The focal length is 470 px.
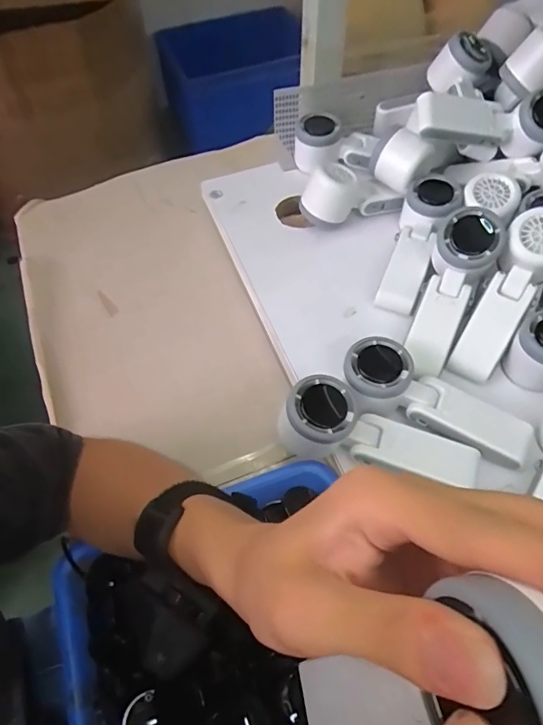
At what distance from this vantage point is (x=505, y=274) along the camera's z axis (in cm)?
45.4

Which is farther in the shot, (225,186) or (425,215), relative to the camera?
(225,186)

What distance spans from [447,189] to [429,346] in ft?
0.646

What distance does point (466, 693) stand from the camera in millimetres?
109

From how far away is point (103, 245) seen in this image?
636 mm

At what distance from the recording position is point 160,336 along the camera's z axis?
0.570 metres

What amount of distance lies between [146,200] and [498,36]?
518 mm

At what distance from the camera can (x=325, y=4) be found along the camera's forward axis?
1.844ft

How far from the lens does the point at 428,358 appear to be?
0.440m

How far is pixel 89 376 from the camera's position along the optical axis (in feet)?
1.766

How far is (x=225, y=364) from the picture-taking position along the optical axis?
22.21 inches

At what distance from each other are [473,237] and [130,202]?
1.580ft

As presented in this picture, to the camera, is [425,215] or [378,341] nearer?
[378,341]

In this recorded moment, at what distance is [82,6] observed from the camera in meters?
1.297

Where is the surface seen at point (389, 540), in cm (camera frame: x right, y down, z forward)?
(4.0, 6.0, 15.6)

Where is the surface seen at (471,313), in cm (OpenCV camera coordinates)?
(19.0, -4.6, 45.3)

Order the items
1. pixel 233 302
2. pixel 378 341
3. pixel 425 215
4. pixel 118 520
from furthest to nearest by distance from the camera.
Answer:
1. pixel 233 302
2. pixel 425 215
3. pixel 378 341
4. pixel 118 520

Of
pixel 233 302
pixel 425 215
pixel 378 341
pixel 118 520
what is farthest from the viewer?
pixel 233 302

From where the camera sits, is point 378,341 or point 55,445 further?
point 378,341

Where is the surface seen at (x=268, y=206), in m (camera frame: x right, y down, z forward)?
(-0.005, -0.195, 0.597)

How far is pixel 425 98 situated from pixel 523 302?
0.251m

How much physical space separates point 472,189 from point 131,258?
41.3cm

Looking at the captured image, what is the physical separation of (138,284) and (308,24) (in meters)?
0.373
